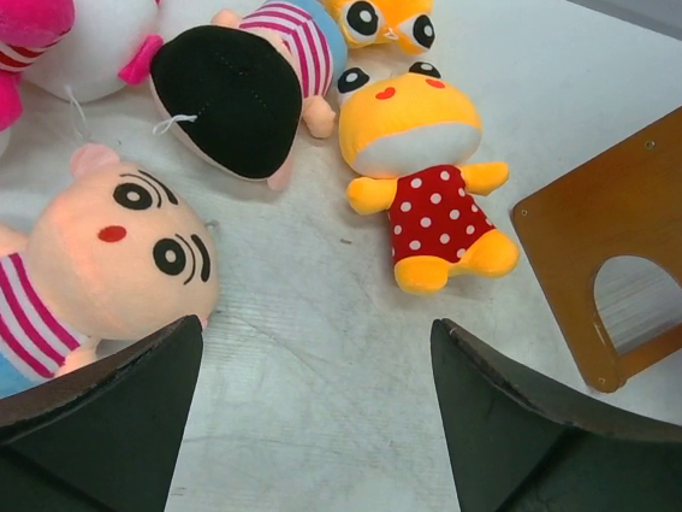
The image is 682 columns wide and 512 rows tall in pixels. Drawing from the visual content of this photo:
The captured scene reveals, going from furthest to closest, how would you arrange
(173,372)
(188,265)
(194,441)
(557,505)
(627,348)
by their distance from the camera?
1. (627,348)
2. (194,441)
3. (188,265)
4. (173,372)
5. (557,505)

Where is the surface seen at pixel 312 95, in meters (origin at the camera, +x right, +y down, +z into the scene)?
(-0.023, -0.129, 0.386)

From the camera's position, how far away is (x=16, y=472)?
0.204 ft

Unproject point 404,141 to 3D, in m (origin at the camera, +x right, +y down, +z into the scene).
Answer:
(0.048, -0.087, 0.365)

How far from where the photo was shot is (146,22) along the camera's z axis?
34.4 cm

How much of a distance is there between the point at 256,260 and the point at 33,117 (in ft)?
0.674

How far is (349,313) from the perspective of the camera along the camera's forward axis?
39.4 cm

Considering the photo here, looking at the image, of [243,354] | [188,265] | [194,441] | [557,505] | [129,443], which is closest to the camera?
[557,505]

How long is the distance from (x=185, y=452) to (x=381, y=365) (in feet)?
0.540

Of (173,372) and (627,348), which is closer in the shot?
(173,372)

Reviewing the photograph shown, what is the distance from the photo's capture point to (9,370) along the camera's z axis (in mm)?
264

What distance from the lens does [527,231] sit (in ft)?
1.474

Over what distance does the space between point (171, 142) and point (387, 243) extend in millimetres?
202

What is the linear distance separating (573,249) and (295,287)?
0.240 meters

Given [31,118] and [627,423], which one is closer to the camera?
[627,423]

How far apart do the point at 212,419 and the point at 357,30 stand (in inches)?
13.11

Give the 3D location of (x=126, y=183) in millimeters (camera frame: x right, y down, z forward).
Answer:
(-130, -44, 286)

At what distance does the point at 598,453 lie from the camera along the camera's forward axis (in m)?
0.056

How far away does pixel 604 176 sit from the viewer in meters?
0.361

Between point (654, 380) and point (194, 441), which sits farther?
point (654, 380)

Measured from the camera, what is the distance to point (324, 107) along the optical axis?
15.58 inches

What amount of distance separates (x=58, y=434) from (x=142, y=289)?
8.07 inches

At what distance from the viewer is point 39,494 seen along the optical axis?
0.067m
